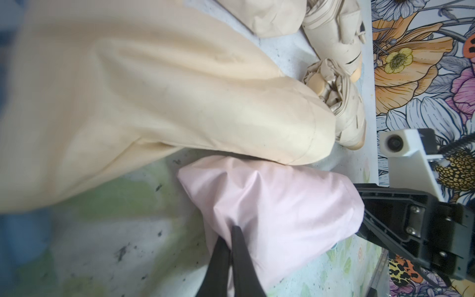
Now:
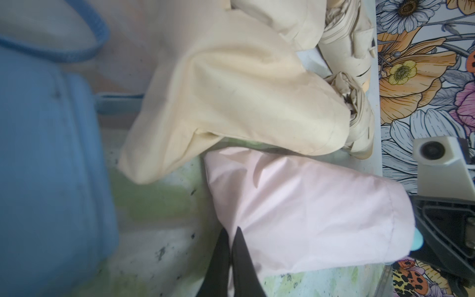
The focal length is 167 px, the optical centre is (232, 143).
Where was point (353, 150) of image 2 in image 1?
[342, 140]
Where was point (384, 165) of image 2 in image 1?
[379, 156]
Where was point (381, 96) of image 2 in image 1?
[377, 86]
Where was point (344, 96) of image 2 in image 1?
[329, 84]
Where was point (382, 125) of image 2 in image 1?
[378, 115]
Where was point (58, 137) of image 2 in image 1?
out of view
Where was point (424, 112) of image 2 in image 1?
[420, 101]
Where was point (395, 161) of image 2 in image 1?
hidden
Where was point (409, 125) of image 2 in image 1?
[405, 114]
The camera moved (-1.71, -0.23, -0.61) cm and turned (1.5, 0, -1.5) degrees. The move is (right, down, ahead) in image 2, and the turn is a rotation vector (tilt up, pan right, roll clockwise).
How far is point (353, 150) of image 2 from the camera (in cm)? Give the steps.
Same point in image 1: (342, 140)
Lens distortion: small
Without the rotation = (342, 140) rotated by (-1.5, 0, 1.5) degrees = (342, 147)
Shift in x = 342 - 353 = -11 px
Pixels from centre = 342 - 232 = 110 px
Depth = (focal length * move right - pixels from centre * move ahead) / shift = (167 * (-1.71) - 110 * (-0.61)) / (-11) = (-285.57 - (-67.1)) / (-11) = -218.47 / (-11) = 19.9 cm
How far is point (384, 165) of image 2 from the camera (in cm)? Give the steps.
Same point in image 1: (379, 156)
Lens distortion: small
Without the rotation = (379, 156) rotated by (-1.5, 0, 1.5) degrees = (379, 164)
Shift in x = 379 - 384 = -5 px, too small to triangulate
Depth by eye: about 51.6 cm
